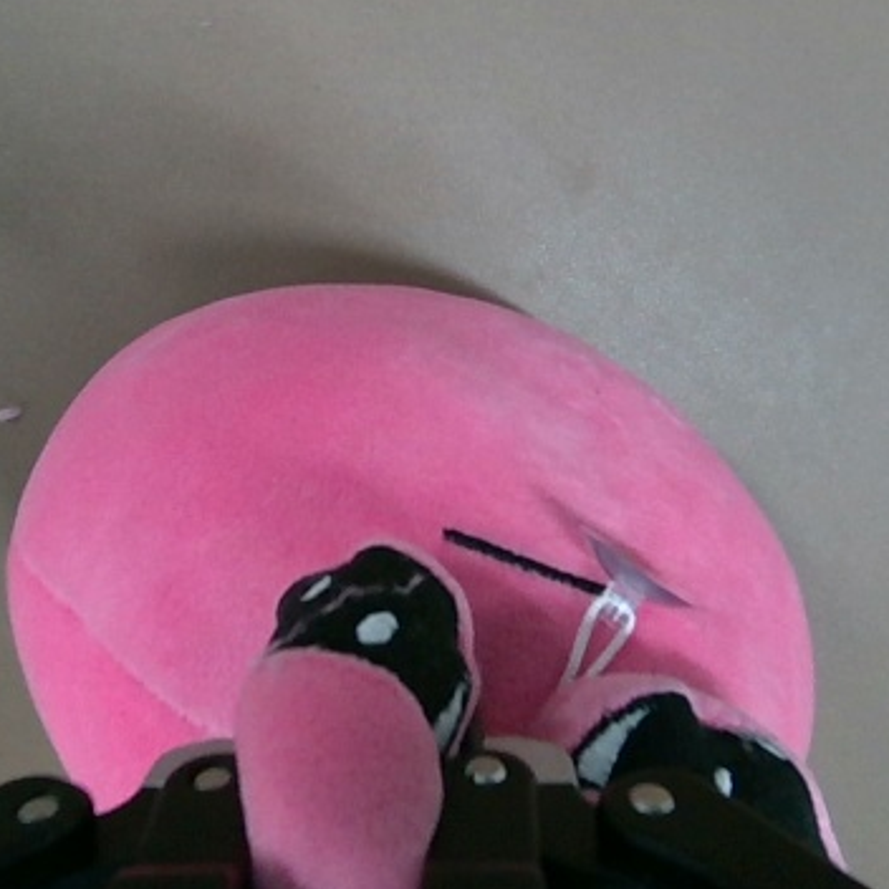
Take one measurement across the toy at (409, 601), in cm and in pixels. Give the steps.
Physical size: about 14.9 cm
Edge pixels: (25, 675), (772, 532)
Size in pixels = sqrt((772 - 25)^2 + (675 - 532)^2) = 761 px
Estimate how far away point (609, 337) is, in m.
0.28
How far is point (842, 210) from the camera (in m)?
0.28
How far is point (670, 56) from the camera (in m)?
0.27
